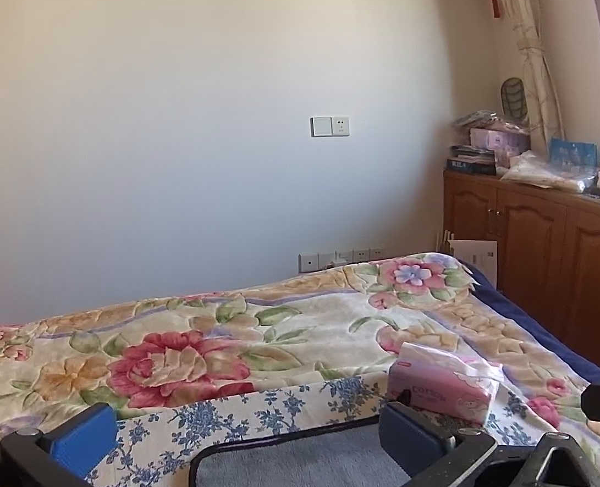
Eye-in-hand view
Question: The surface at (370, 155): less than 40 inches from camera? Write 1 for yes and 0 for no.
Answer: 0

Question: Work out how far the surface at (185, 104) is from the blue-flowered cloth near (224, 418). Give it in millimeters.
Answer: 1379

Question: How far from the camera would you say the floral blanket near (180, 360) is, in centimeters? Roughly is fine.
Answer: 74

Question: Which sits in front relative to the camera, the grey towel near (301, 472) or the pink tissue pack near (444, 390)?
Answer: grey towel

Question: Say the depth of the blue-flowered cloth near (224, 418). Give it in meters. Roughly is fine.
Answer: 0.54

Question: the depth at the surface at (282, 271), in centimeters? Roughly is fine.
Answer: 185

